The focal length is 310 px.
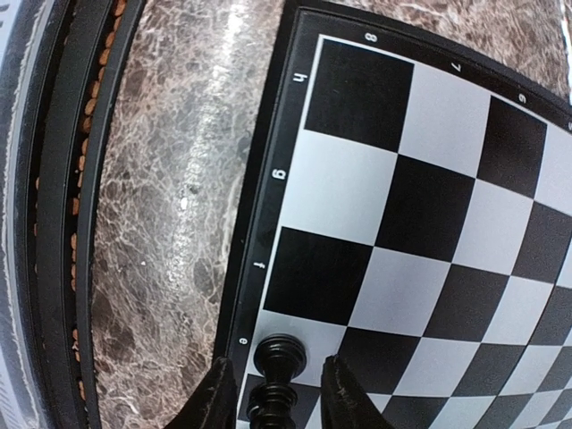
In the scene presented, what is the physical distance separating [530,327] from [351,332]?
89mm

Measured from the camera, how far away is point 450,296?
0.100m

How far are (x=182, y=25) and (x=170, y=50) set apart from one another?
0.012 metres

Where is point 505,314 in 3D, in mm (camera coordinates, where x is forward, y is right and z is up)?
(100, 97, -42)

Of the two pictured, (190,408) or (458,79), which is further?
(458,79)

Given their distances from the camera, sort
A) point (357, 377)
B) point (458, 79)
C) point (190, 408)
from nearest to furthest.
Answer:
1. point (190, 408)
2. point (458, 79)
3. point (357, 377)

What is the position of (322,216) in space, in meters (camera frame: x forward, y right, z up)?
(0.098, 0.014, 0.000)

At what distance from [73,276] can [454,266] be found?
175mm

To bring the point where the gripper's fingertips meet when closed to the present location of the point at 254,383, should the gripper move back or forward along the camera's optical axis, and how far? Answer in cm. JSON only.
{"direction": "forward", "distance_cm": 1.9}

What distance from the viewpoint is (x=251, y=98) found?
10.8 centimetres

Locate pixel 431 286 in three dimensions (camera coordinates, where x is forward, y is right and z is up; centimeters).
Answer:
(10.0, 5.6, -2.6)

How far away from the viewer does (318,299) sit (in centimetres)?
10.3

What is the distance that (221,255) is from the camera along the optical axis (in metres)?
0.120

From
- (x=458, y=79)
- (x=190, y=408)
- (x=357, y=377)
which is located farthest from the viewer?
(x=357, y=377)

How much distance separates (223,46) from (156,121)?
0.129 ft

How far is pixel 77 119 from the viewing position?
0.113 meters

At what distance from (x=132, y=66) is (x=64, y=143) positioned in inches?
1.90

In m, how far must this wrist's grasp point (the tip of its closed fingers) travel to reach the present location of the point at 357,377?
0.038

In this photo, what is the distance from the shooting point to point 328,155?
0.308 feet

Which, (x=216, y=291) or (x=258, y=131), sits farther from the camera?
(x=216, y=291)

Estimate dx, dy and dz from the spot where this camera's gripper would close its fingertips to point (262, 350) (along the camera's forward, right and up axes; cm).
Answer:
(1.1, -0.6, 0.3)

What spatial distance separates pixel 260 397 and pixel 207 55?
0.398 feet

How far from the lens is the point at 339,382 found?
75 mm

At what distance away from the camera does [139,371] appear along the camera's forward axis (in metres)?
0.137

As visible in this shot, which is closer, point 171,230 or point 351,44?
point 351,44

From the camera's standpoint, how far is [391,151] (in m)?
0.092

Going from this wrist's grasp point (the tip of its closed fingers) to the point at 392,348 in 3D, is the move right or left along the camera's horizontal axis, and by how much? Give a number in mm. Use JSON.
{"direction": "right", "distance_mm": 44}
